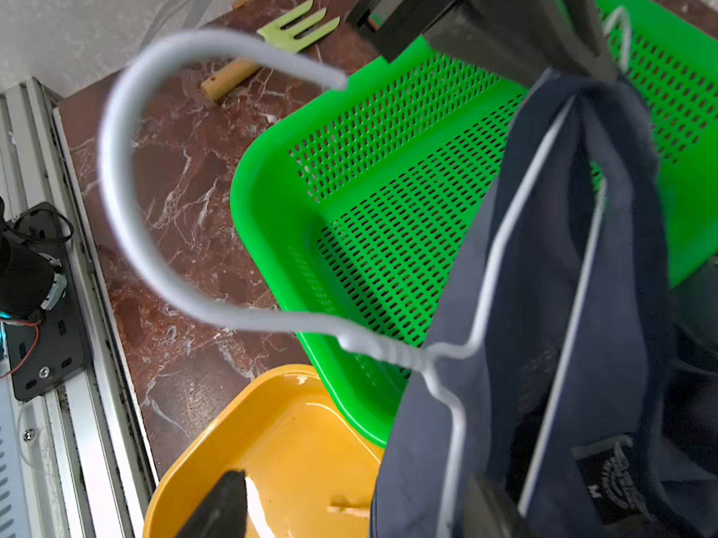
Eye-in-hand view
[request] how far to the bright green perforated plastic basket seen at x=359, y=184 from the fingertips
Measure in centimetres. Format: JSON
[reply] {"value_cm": 33.6}
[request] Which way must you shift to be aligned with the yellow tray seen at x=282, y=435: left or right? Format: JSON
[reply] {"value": "left"}
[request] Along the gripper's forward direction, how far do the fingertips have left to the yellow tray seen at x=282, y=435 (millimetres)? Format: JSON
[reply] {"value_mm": 173}
